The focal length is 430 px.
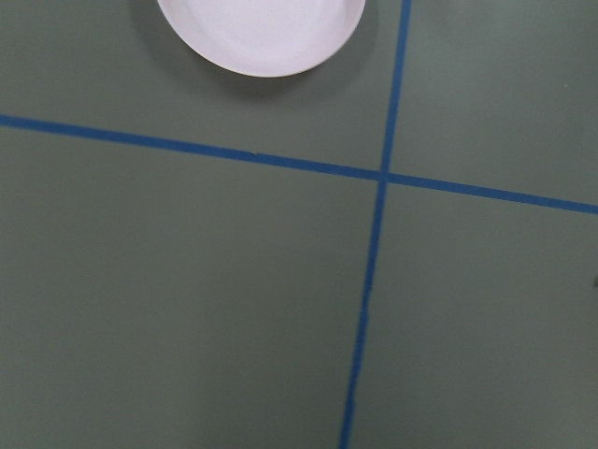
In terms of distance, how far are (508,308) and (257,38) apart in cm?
37.7

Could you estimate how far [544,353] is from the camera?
0.480m

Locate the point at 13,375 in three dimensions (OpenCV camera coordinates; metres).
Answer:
(-0.246, 0.128, 0.371)

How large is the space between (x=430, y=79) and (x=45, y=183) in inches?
14.60

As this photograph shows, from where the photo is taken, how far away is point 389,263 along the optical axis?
1.429ft

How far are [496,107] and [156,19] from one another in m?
0.344

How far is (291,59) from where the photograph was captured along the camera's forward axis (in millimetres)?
400

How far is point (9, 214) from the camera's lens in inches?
14.35

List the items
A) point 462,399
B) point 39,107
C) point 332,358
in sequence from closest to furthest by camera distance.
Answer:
1. point 39,107
2. point 332,358
3. point 462,399

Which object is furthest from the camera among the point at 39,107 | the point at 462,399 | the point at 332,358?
the point at 462,399

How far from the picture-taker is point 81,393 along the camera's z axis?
0.383 meters

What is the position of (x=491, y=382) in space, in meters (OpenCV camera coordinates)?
(0.208, 0.168, 0.468)

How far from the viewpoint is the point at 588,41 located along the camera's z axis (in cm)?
47.1

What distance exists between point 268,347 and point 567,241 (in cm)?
34.6

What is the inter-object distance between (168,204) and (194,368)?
153mm

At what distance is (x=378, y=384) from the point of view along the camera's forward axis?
440 mm

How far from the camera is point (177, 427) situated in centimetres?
40.1

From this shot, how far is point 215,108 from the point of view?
394 millimetres

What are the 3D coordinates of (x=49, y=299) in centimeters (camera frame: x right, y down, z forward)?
(-21.6, 6.3, 37.4)

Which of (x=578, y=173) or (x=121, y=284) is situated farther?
(x=578, y=173)

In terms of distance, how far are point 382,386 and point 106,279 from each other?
28.6 cm

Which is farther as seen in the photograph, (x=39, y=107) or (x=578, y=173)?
(x=578, y=173)

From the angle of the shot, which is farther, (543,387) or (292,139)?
(543,387)
